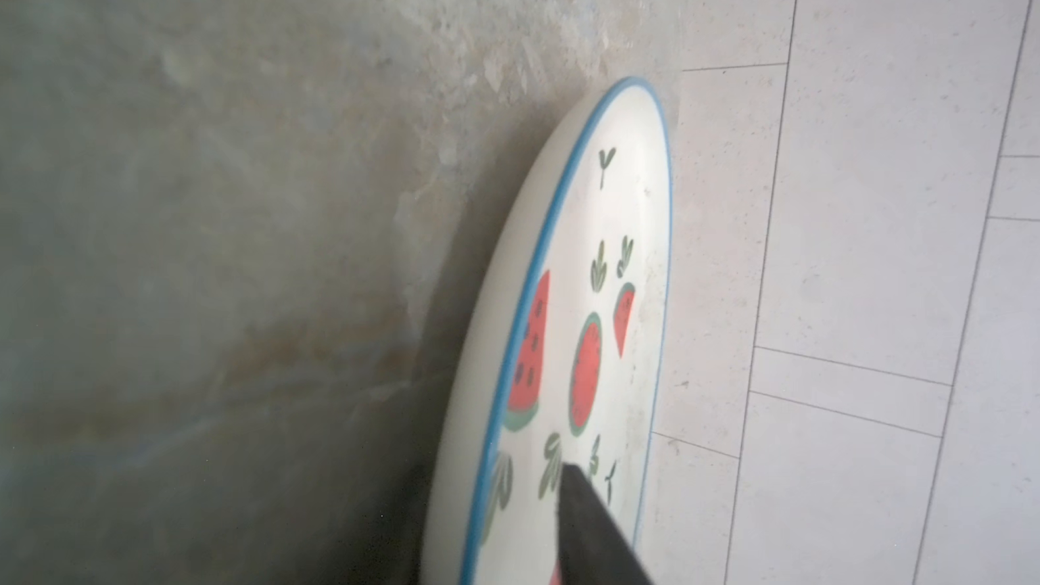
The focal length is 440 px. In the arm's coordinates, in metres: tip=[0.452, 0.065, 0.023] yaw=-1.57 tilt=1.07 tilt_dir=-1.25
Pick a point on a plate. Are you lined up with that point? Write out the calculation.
Plate: pixel (553, 390)
Going straight down, the gripper lands at: (437, 466)
Offset right in the image ≈ 0.043 m
Offset up in the image ≈ 0.000 m
Image right, in the arm's axes = (cos(yaw), sin(yaw)) = (cos(-1.57), sin(-1.57)) = (0.001, -1.000)
Image up, in the arm's axes = (-sin(yaw), cos(yaw)) = (1.000, 0.001)
Move = offset right × image right + offset up × image up = 0.043 × (0.001, -1.000) + 0.000 × (1.000, 0.001) = (0.000, -0.043) m
New position = tip + move = (0.452, 0.065) + (0.000, -0.043) = (0.452, 0.022) m
Length of the move = √(0.000² + (-0.043)²) = 0.043 m
Lined up (within 0.02 m)? 0.043 ≥ 0.02, so no
